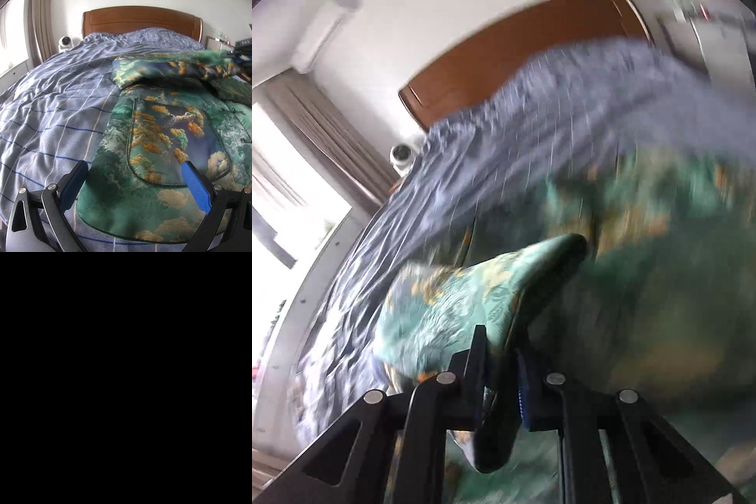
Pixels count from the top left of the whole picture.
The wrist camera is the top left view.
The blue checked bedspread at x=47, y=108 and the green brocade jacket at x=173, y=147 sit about 0.266 m from each other.
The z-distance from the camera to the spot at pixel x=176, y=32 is 1.219 m.
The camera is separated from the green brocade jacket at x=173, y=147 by 0.138 m.
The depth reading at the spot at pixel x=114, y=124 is 0.163 m.
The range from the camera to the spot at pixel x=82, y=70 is 0.363 m.
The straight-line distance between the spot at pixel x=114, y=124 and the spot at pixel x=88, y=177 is 0.079 m.
